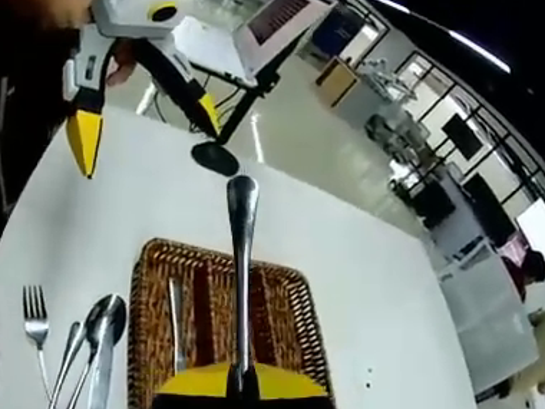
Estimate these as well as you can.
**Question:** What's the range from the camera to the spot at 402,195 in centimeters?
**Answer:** 413.5 cm.

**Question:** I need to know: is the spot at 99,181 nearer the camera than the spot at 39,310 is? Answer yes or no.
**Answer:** No.

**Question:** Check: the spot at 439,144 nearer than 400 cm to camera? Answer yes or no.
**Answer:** No.

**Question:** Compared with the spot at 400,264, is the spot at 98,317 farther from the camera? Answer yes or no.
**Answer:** No.

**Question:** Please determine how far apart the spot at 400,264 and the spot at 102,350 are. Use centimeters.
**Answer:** 80.9 cm.

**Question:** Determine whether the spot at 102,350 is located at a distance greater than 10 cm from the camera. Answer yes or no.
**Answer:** Yes.

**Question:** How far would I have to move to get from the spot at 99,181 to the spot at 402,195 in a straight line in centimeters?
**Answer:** 430.3 cm.

